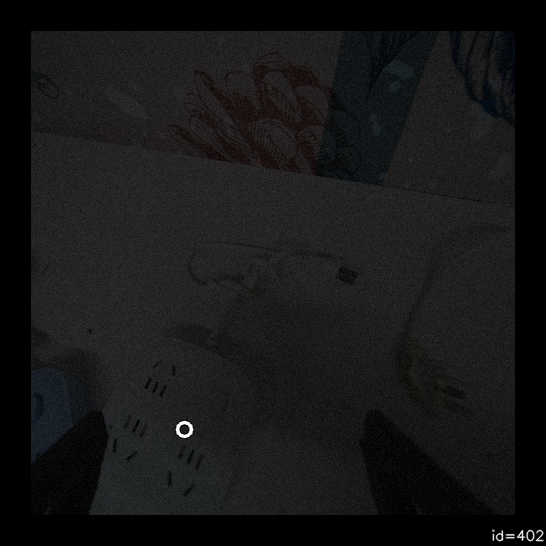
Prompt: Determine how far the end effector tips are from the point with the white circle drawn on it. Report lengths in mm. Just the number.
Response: 102

